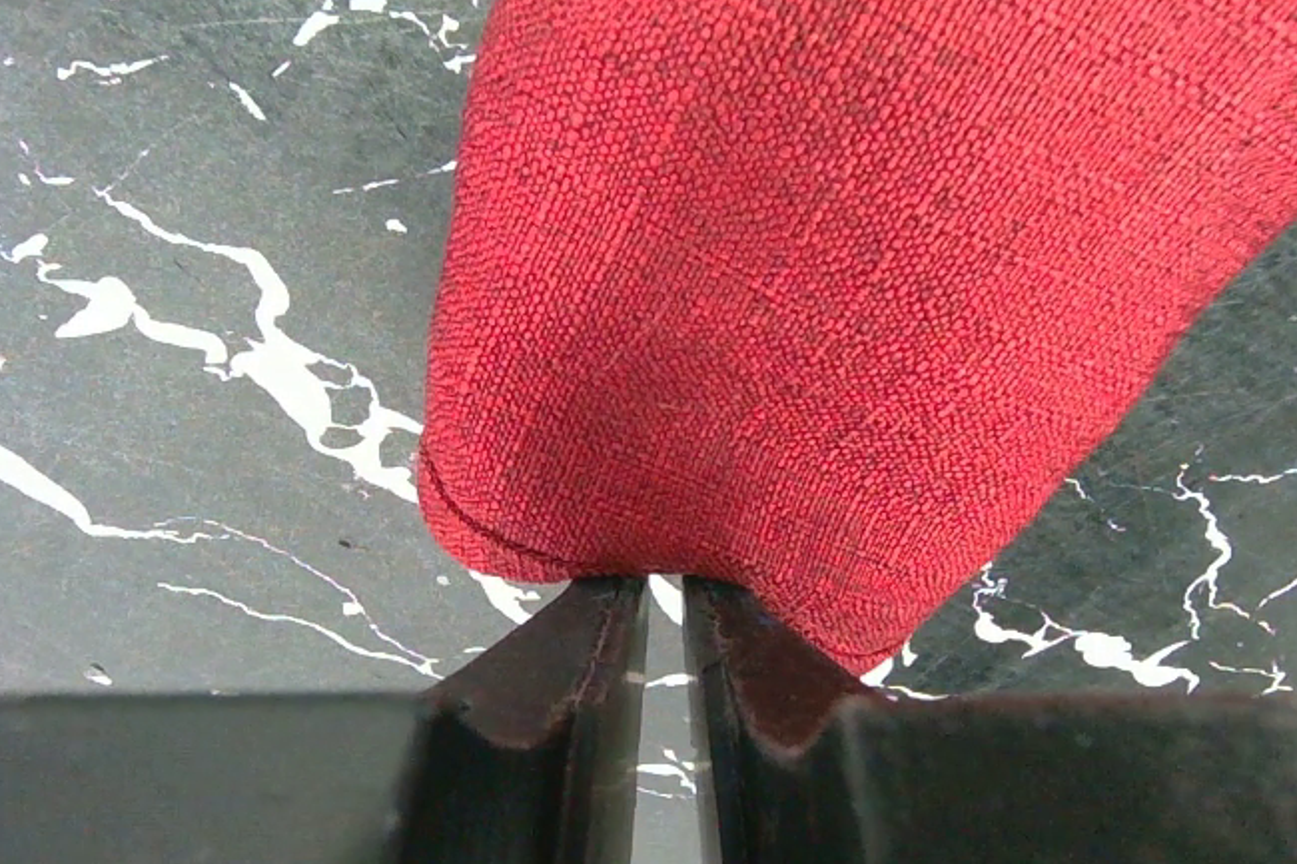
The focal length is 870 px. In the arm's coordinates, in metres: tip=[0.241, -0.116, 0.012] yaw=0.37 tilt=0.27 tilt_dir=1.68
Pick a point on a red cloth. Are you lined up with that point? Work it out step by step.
Red cloth: at (874, 188)
Where the gripper would land: (661, 539)
Gap right in the picture ≈ 0.020 m
Gap up in the picture ≈ 0.072 m
Picture right, in the arm's axes = (cos(yaw), sin(yaw)) = (cos(0.37), sin(0.37)) = (0.932, 0.362)
Picture up, in the arm's axes = (-sin(yaw), cos(yaw)) = (-0.362, 0.932)
Move = gap right * picture right + gap up * picture up = 0.020 * (0.932, 0.362) + 0.072 * (-0.362, 0.932) = (-0.007, 0.074) m
New position = tip + move = (0.241, -0.116) + (-0.007, 0.074) = (0.234, -0.042) m
Length of the move = sqrt((-0.007)^2 + 0.074^2) = 0.074 m
Lined up (within 0.02 m)? 0.074 >= 0.02, so no
